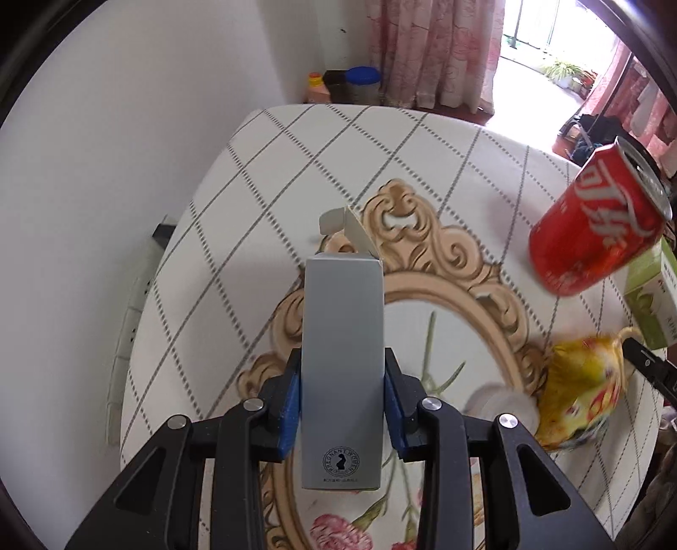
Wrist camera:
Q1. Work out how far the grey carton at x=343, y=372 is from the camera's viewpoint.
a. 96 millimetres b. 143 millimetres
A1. a

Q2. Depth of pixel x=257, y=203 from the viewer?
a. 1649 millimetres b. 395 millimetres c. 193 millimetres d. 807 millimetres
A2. c

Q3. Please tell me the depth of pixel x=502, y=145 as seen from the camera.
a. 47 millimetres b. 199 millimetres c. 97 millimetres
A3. b

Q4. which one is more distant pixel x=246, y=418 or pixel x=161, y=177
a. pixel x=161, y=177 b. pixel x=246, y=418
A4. a

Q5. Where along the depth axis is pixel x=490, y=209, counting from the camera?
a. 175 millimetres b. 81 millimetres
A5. a

